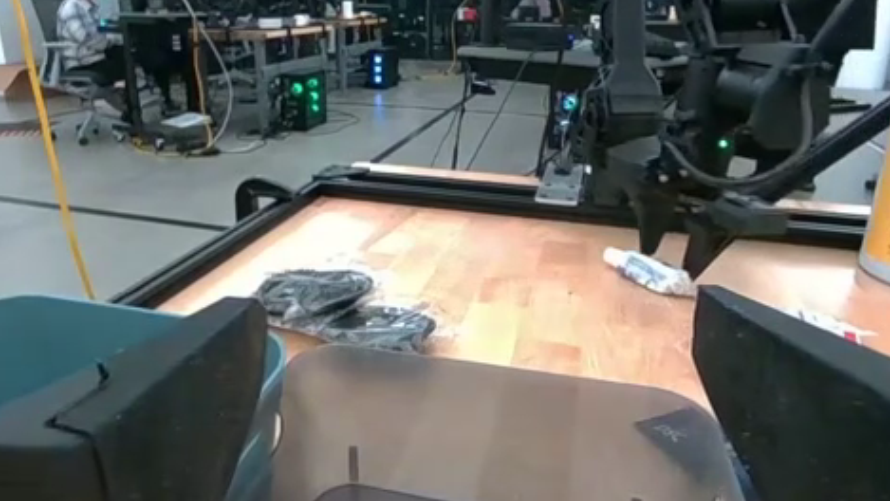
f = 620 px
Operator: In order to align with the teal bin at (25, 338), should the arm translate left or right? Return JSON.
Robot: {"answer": "left"}
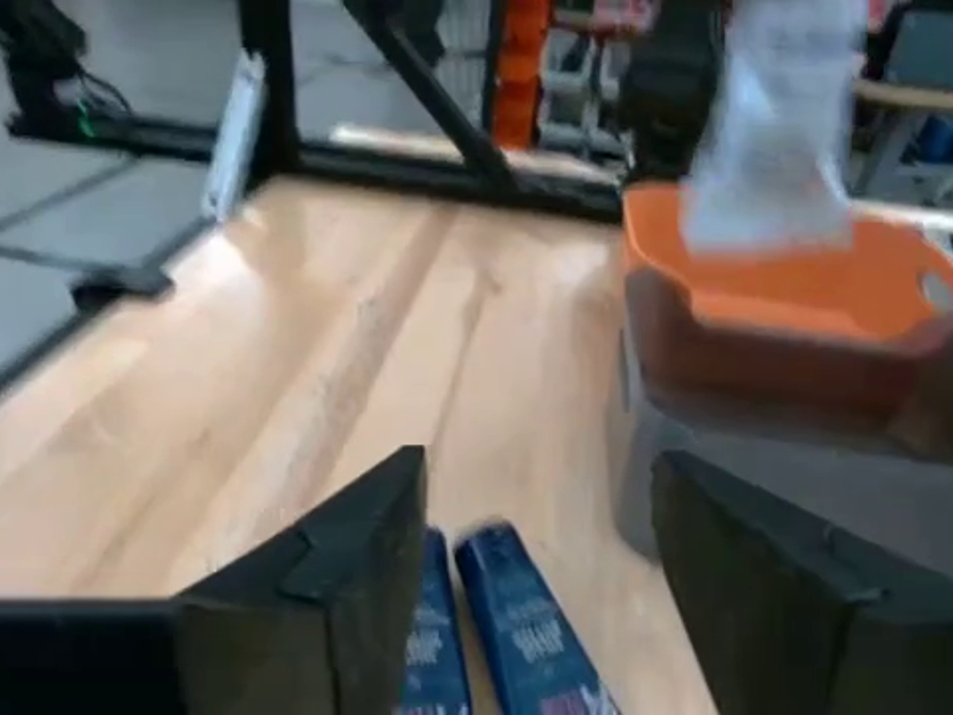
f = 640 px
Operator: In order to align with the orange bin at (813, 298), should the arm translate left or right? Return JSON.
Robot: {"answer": "right"}
